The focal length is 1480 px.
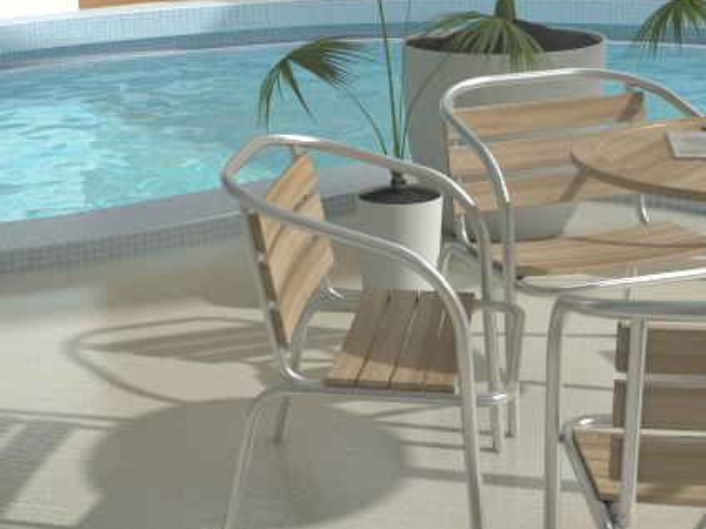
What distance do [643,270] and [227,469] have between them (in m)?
1.84

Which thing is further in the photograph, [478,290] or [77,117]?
[77,117]

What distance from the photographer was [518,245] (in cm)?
363

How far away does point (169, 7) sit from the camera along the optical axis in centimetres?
1073

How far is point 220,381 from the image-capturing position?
12.4 ft

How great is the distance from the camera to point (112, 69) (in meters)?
10.1

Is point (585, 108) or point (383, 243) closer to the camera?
point (383, 243)

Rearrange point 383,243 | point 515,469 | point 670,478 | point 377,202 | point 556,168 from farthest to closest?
1. point 556,168
2. point 377,202
3. point 515,469
4. point 383,243
5. point 670,478

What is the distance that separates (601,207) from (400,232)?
141cm

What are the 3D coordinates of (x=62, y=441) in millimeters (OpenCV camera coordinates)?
(-669, 410, 3405)

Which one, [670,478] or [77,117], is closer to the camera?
[670,478]

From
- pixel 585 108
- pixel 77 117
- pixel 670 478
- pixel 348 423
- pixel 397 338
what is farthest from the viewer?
pixel 77 117

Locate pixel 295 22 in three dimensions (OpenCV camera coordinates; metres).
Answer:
(-0.42, -1.82, 11.03)

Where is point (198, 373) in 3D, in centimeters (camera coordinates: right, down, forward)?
(-40, 28, 382)

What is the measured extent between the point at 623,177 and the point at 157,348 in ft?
5.41

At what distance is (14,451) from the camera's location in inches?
132

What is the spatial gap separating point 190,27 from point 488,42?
20.7 ft

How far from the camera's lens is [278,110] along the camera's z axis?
8.55 m

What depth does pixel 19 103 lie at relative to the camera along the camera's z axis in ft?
29.3

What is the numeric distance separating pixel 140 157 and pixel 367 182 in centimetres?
230

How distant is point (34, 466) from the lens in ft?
10.7

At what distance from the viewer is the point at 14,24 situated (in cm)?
1010

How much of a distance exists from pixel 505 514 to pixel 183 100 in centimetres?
618
